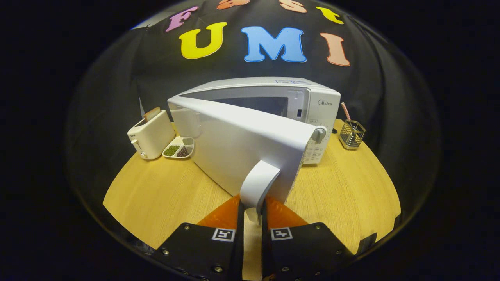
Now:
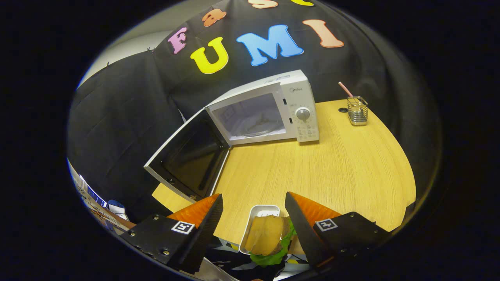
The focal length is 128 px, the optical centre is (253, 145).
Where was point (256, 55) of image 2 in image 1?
[254, 51]
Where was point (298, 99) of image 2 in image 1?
[321, 115]
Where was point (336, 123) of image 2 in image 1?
[328, 143]
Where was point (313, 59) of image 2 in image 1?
[312, 70]
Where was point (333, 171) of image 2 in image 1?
[338, 198]
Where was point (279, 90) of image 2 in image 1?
[298, 97]
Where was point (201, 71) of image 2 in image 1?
[182, 54]
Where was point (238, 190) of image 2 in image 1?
hidden
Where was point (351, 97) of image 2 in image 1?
[348, 120]
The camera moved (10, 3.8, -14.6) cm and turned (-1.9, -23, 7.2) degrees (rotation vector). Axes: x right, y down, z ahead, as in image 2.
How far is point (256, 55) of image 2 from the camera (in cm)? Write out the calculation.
In image 1: (254, 51)
Lens distortion: too large to triangulate
Depth by eye: about 58.3 cm
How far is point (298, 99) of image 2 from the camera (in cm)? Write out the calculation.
In image 1: (321, 115)
Lens distortion: too large to triangulate
Depth by eye: about 31.3 cm
